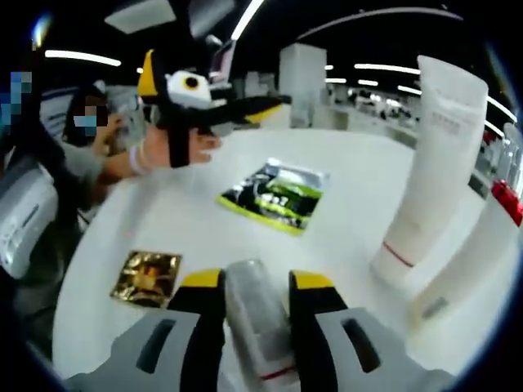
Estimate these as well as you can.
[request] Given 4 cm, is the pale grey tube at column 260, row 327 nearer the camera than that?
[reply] no
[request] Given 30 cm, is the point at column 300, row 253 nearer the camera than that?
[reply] yes
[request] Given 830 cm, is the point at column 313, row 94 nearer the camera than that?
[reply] yes
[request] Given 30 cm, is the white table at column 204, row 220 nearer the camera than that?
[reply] yes
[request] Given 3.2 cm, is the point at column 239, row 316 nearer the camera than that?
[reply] no
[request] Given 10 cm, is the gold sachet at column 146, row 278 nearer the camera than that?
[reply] no
